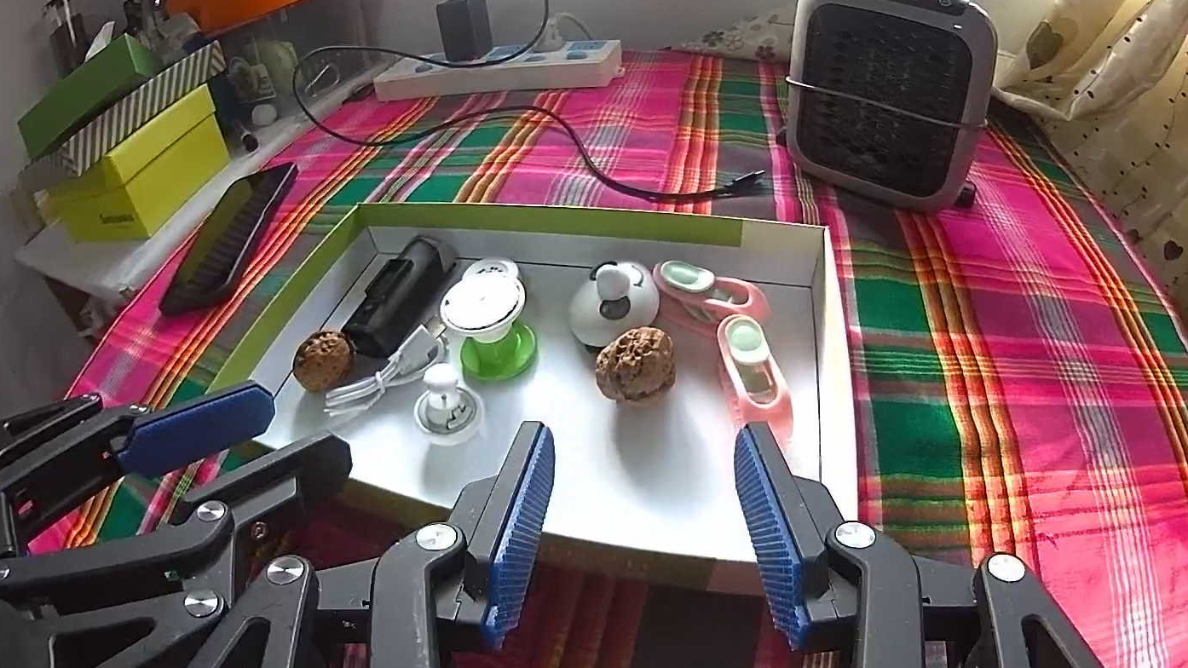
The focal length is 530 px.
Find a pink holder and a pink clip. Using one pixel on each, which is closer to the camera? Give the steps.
Pink holder: pixel (754, 384), depth ≈ 17.9 cm
Pink clip: pixel (697, 299), depth ≈ 20.8 cm
Comparison: 17.9 < 20.8
Answer: pink holder
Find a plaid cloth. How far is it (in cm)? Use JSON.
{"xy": [1048, 415], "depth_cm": 17.5}
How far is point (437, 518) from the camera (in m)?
0.139
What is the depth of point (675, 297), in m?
0.212
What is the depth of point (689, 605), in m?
0.142
